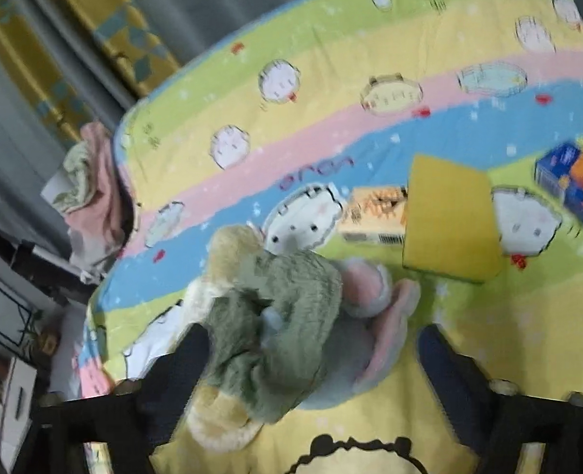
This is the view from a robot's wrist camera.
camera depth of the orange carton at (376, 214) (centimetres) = 23.1
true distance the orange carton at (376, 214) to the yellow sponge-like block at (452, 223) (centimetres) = 6.9
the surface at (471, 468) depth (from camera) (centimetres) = 10.3
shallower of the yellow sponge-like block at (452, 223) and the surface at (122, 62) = yellow sponge-like block at (452, 223)
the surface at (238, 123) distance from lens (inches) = 19.0
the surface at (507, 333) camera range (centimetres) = 14.2
